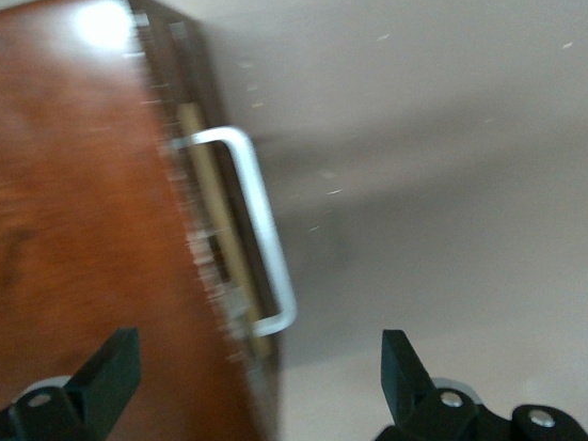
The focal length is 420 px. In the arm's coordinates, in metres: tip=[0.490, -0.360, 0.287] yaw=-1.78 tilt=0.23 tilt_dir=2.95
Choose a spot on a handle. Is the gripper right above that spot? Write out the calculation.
Handle: at (241, 147)
Spot straight below the gripper: (270, 214)
Gap right in the image ≈ -0.018 m
Gap up in the image ≈ 0.049 m
Image right, in the arm's axes = (cos(yaw), sin(yaw)) = (cos(-1.78), sin(-1.78)) = (-0.208, -0.978)
Image up, in the arm's axes = (-sin(yaw), cos(yaw)) = (0.978, -0.208)
Move = gap right · image right + gap up · image up = -0.018 · (-0.208, -0.978) + 0.049 · (0.978, -0.208) = (0.052, 0.007) m
Target = tip + move = (0.490, -0.360) + (0.052, 0.007) = (0.542, -0.353) m
Distance to move = √(0.052² + 0.007²) = 0.052 m
Lined up (within 0.02 m)? 0.052 ≥ 0.02, so no
